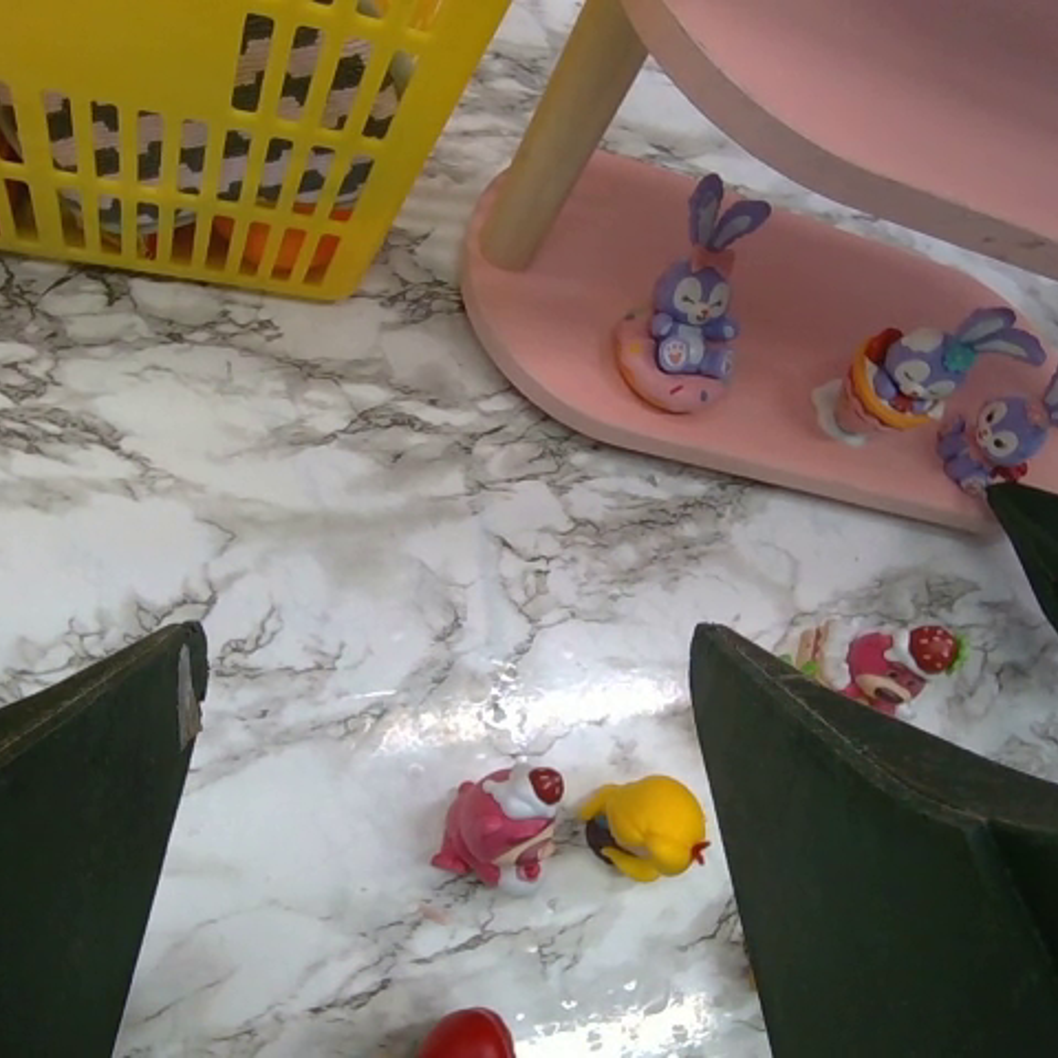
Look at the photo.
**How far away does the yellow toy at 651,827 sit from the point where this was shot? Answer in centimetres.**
31.7 centimetres, roughly.

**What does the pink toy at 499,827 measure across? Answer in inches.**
Somewhere near 1.5 inches.

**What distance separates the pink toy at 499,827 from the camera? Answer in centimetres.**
Roughly 29.8 centimetres from the viewpoint.

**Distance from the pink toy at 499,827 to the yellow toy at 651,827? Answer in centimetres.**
It comes to 6.0 centimetres.

